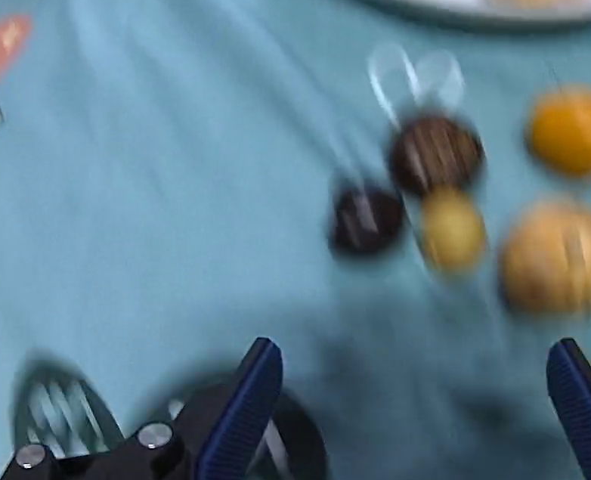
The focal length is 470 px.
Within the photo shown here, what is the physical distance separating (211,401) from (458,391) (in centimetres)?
9.9

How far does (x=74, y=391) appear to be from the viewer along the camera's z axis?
0.568 ft

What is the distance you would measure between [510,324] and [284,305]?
0.282 feet

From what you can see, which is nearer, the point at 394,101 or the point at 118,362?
the point at 118,362

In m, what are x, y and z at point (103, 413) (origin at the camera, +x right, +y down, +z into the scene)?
(-0.081, 0.068, 0.169)

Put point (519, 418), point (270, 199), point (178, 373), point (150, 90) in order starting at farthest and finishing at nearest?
1. point (150, 90)
2. point (270, 199)
3. point (178, 373)
4. point (519, 418)

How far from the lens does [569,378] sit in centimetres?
8.9

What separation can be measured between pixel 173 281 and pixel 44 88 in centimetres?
15.5

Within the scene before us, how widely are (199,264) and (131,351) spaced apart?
0.149ft

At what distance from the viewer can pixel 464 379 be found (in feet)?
0.508

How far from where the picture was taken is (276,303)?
17.6 cm

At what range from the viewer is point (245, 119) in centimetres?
20.8

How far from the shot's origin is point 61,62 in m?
0.244

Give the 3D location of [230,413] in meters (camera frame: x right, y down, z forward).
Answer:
(-0.015, 0.034, 0.089)

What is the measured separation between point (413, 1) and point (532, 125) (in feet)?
0.273

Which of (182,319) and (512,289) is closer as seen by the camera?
(512,289)

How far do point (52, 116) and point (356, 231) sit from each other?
18.5cm

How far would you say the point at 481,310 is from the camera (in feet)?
0.534

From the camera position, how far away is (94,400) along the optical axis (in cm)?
17.1

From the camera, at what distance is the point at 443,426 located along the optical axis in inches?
5.90

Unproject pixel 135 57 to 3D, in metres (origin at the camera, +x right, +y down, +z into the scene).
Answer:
(-0.093, -0.097, 0.234)

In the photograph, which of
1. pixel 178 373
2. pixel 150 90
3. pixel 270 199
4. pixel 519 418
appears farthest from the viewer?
pixel 150 90
